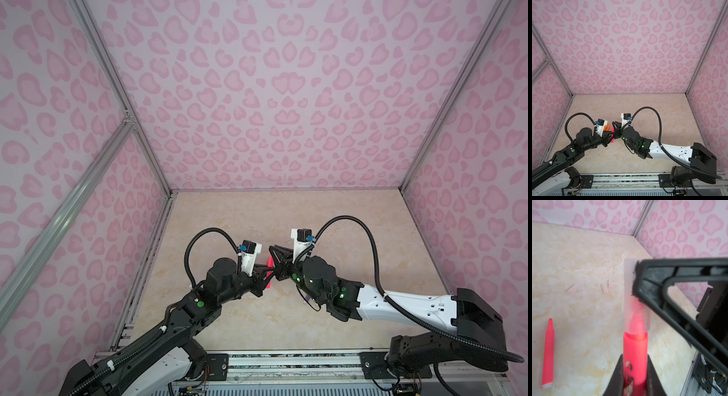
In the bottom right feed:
how much behind point x=626, y=313 is point x=597, y=309
=> 26.8 centimetres.
camera to point x=564, y=309 distance pls
=> 28.7 centimetres.
How far from point x=564, y=309 is point x=613, y=321?
=> 13.1 centimetres.
Depth estimate for point x=556, y=283, please.
=> 31.7 centimetres.
From this vantage point, how far off is point x=617, y=367?
=> 6.5 centimetres.
Which of the two, point x=711, y=233 or point x=613, y=321, is further from the camera?
=> Point x=711, y=233.
Give the 3D distance separating point x=556, y=283 and point x=711, y=233.
=> 71.8 centimetres.
